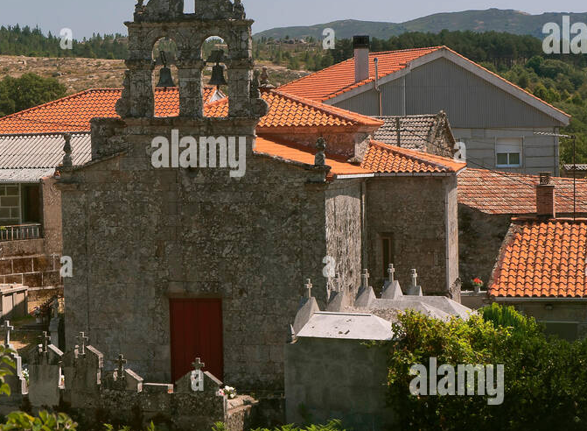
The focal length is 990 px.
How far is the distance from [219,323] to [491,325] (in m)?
6.51

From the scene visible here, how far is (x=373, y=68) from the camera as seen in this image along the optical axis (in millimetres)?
46021

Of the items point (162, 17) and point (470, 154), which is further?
point (470, 154)

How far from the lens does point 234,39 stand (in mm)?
22087

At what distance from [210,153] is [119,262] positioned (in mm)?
3310

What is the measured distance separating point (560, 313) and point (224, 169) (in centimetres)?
819

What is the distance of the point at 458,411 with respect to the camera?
18317 mm

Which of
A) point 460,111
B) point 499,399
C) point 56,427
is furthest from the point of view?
point 460,111

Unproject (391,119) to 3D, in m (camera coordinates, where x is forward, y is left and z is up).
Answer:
(35.65, -3.45, 3.40)

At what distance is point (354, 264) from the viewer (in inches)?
1003

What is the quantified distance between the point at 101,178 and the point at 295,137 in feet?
20.9

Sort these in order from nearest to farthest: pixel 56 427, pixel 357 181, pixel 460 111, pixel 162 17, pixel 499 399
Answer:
pixel 56 427 < pixel 499 399 < pixel 162 17 < pixel 357 181 < pixel 460 111

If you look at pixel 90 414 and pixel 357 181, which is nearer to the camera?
pixel 90 414

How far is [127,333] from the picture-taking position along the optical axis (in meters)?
22.9

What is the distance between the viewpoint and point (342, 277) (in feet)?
78.8

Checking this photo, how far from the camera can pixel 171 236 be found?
22616mm

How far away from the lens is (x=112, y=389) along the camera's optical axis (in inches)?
786

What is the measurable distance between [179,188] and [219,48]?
3.36 m

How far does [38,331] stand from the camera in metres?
27.3

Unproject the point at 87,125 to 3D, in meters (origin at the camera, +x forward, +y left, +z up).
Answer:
(42.86, 9.03, 3.93)

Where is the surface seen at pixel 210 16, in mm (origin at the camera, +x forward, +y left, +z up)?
(22071, 1856, 4454)

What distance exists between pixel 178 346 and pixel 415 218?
8.27m

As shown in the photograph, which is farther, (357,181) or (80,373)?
(357,181)
